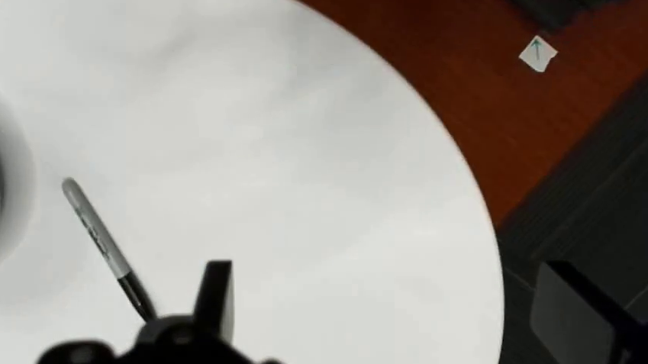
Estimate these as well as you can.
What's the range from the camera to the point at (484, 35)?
45.5 in.

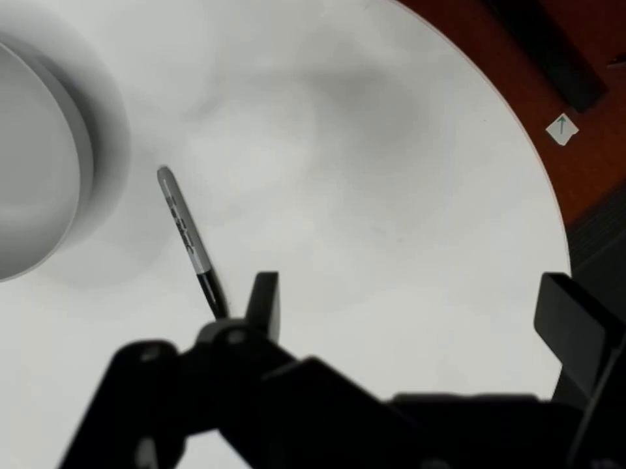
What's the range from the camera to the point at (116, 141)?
14.2 in.

